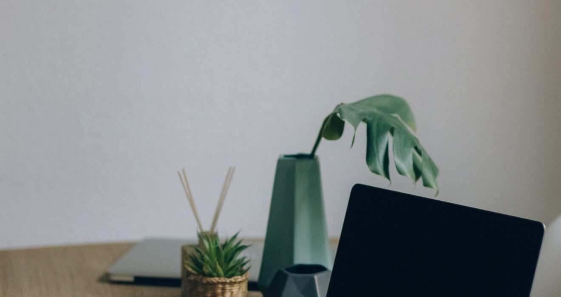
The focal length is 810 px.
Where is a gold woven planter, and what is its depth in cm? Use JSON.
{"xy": [213, 286], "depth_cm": 114.9}
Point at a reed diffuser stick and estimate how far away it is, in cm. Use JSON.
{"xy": [222, 196], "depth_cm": 134.2}
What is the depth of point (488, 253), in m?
0.933
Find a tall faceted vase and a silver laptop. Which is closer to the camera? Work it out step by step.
Tall faceted vase: pixel (295, 219), depth ≈ 122.1 cm
Silver laptop: pixel (168, 261), depth ≈ 136.9 cm
Compare the depths: 122.1 < 136.9
Closer to the camera: tall faceted vase
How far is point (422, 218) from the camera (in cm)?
100.3
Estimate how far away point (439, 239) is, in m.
0.980
